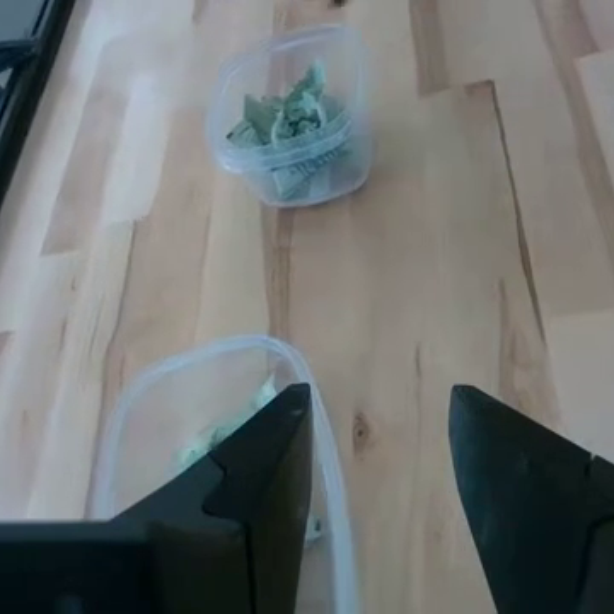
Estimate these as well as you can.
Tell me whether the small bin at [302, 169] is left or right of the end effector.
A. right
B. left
B
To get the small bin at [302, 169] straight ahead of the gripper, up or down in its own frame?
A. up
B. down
A
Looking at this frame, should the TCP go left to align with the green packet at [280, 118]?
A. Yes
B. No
A
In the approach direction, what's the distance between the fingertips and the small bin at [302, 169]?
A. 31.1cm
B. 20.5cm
B
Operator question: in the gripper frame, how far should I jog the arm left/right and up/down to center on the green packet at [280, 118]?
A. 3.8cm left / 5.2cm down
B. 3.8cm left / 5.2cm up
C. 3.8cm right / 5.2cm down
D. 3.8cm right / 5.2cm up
B
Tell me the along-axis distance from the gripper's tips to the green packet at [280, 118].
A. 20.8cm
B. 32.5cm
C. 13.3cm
A
